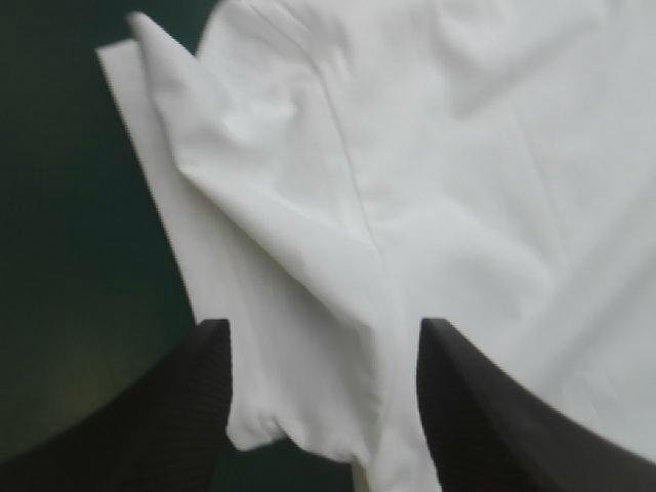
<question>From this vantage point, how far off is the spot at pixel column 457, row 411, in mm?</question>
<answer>Approximately 91 mm.</answer>
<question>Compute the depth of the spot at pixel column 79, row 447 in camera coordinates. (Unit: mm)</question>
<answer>Approximately 68 mm.</answer>
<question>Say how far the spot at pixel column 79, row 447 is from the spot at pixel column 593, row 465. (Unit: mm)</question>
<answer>Approximately 66 mm.</answer>
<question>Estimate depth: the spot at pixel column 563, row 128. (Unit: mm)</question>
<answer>Approximately 249 mm.</answer>
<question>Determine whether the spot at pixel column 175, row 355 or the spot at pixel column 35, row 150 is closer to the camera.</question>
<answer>The spot at pixel column 175, row 355.</answer>
